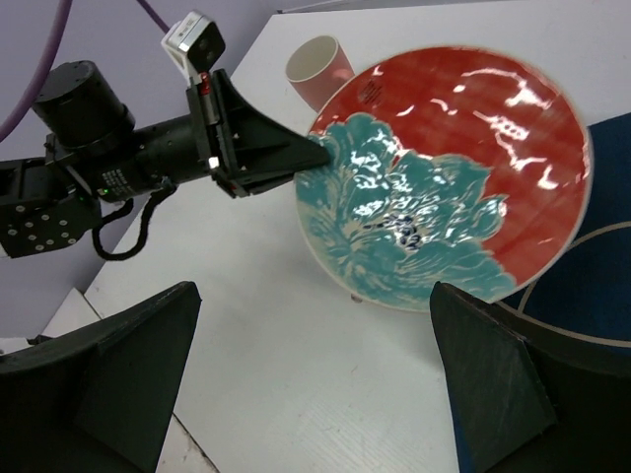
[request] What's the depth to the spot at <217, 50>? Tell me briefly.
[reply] I'd say 0.359 m.
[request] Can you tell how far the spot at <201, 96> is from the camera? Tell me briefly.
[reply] Approximately 0.322 m.
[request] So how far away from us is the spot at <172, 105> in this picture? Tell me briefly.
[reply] About 0.782 m from the camera.
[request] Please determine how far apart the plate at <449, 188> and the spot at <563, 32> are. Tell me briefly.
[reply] Somewhere around 0.322 m.
